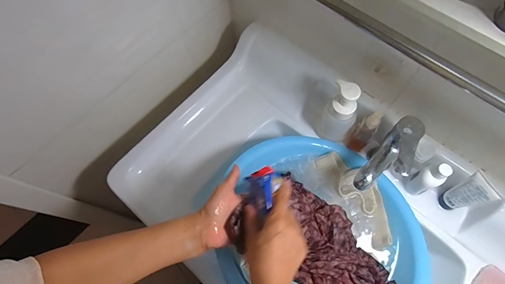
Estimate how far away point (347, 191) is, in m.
0.577
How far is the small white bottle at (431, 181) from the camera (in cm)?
55.3
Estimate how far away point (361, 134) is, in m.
0.556
